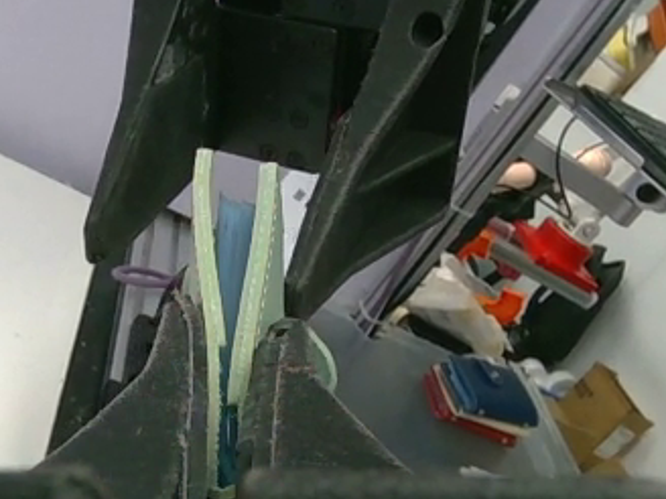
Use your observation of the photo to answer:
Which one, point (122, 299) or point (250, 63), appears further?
point (122, 299)

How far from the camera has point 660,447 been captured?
105.41 inches

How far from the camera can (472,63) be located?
8.73 inches

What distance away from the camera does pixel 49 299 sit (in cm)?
65.8

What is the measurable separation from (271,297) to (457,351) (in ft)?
3.027

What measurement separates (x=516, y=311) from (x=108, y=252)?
3.184ft

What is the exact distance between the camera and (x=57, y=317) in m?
0.647

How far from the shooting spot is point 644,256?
3100 millimetres

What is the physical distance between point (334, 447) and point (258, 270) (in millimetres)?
58

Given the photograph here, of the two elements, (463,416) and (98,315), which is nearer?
(98,315)

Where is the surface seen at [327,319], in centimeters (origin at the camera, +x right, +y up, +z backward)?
(-0.7, -8.0, -91.4)

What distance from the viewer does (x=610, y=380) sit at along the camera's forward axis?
2.867m

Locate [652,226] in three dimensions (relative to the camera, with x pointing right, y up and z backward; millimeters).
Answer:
(1228, 91, -3123)

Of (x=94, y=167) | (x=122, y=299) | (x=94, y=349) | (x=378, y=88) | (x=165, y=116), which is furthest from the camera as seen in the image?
(x=94, y=167)

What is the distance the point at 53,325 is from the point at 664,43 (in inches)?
140.14

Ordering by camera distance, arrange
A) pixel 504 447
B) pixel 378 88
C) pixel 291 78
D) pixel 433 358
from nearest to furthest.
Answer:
pixel 378 88 < pixel 291 78 < pixel 504 447 < pixel 433 358

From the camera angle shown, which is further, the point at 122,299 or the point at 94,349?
the point at 122,299

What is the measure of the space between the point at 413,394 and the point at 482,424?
0.267ft

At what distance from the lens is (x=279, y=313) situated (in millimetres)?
153

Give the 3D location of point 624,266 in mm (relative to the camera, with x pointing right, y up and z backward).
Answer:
(1128, -66, -3148)

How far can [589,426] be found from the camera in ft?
9.149

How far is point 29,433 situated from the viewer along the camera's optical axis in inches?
21.05

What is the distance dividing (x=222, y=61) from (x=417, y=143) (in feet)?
0.232
